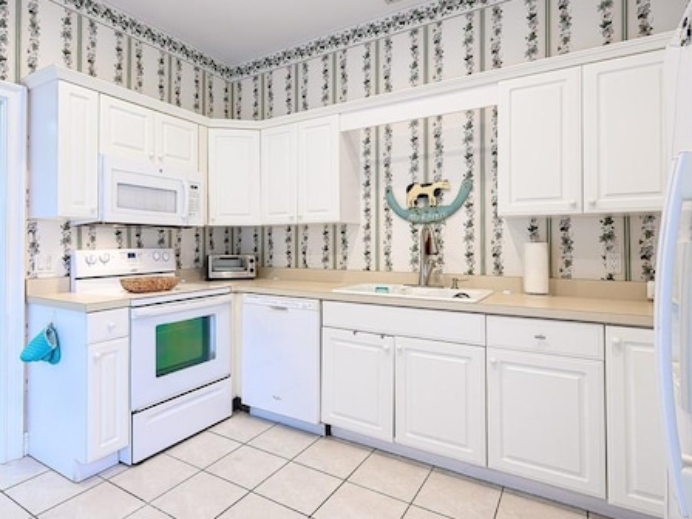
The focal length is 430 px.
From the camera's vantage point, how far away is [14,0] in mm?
2229

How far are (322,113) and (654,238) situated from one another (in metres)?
2.05

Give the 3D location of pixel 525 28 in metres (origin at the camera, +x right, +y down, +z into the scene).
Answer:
(1.08, -1.42, 2.76)

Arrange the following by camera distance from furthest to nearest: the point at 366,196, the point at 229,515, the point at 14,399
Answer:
the point at 366,196
the point at 14,399
the point at 229,515

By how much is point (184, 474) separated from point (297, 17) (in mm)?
3037

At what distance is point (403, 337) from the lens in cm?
241

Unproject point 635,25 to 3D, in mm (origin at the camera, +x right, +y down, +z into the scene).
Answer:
(1562, -1288, 2541)

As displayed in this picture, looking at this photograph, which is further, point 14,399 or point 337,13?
point 337,13

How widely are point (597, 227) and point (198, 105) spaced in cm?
302

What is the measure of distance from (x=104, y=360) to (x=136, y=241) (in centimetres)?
112

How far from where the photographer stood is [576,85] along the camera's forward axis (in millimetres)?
2303

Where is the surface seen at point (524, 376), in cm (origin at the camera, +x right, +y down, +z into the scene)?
(81, 53, 216)

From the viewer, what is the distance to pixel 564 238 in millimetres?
2644

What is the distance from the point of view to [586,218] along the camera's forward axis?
2.59 m

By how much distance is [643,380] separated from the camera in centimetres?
194

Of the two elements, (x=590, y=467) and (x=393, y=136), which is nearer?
(x=590, y=467)

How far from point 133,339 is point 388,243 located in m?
1.78

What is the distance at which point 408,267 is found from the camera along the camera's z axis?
3.08 metres

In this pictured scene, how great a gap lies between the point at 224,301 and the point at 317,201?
0.96 m

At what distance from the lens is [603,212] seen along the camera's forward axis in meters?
2.30

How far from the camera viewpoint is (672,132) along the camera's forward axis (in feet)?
4.02

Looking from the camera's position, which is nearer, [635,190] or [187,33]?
[635,190]

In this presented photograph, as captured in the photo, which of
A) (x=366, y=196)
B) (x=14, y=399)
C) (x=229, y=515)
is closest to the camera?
(x=229, y=515)
